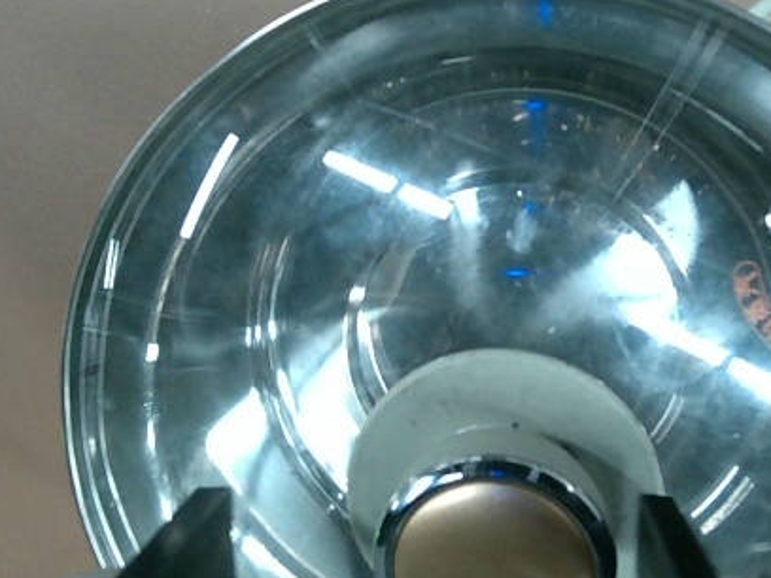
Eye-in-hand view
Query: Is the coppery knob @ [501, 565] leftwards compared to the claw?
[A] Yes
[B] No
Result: [B] No
